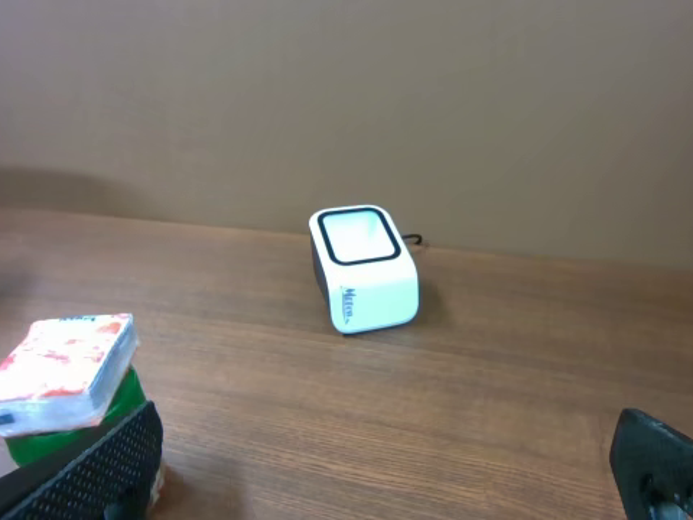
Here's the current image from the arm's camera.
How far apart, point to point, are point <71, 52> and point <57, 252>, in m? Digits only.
0.275
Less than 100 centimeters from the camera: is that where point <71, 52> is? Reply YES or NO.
YES.
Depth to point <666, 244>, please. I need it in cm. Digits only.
53.8
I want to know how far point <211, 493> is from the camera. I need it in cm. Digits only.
30.1
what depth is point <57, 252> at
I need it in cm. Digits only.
65.3
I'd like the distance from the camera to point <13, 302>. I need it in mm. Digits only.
532
